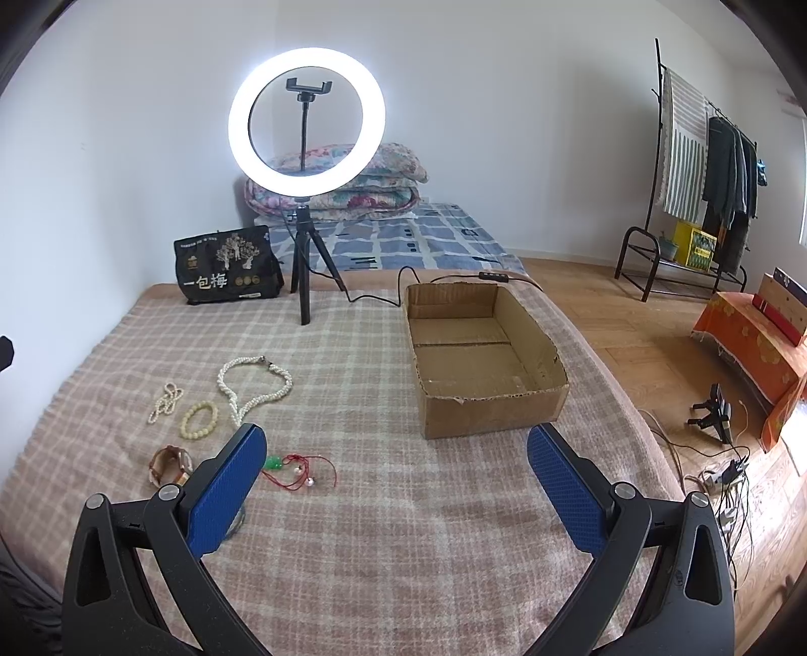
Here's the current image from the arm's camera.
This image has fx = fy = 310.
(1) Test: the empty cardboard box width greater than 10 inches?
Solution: No.
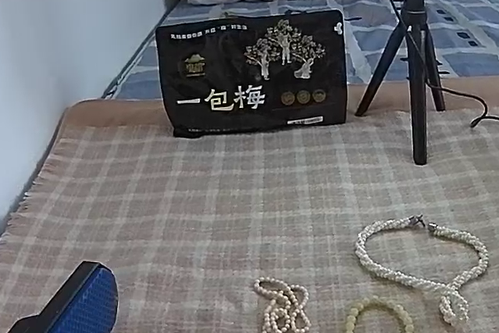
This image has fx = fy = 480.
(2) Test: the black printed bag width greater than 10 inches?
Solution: No.
